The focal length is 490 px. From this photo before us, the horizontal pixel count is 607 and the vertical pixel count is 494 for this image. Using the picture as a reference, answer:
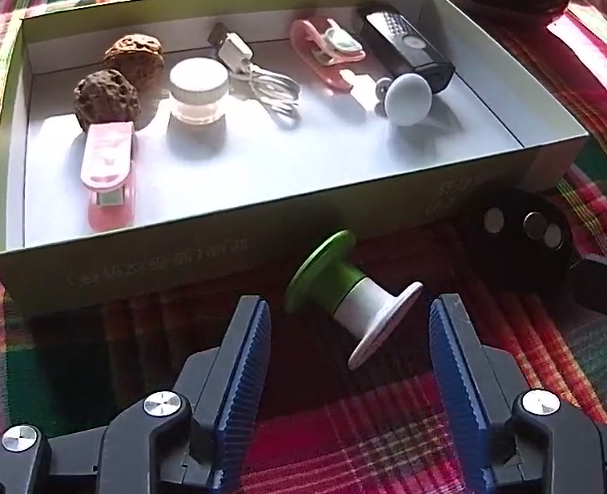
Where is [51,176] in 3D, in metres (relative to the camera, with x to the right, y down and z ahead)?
(-0.106, -0.027, 0.187)

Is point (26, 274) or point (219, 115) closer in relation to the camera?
point (26, 274)

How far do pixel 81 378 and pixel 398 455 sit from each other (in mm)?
102

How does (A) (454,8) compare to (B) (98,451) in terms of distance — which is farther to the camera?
(A) (454,8)

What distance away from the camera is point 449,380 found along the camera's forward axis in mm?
97

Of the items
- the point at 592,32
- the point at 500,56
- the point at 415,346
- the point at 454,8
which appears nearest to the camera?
the point at 415,346

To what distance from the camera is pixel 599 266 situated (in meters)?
0.142

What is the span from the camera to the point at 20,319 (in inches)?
5.95

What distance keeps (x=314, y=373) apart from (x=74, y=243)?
8.4cm

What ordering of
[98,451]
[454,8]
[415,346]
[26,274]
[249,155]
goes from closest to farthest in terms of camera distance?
[98,451], [26,274], [415,346], [249,155], [454,8]

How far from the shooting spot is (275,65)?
253mm

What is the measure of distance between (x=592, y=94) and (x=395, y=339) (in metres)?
0.254

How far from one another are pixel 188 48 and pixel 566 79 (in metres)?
0.257

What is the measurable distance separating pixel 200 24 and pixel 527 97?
17.7cm

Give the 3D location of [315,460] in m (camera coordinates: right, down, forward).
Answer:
(0.003, 0.065, 0.140)

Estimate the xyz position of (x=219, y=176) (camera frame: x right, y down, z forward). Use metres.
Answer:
(-0.035, -0.028, 0.201)

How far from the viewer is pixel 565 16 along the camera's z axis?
38.4cm

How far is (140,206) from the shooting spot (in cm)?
18.6

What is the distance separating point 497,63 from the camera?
0.239m

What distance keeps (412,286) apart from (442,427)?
0.165ft

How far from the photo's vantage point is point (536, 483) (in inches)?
2.55

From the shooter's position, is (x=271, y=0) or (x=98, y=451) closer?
(x=98, y=451)

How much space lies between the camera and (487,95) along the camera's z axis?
25.4cm
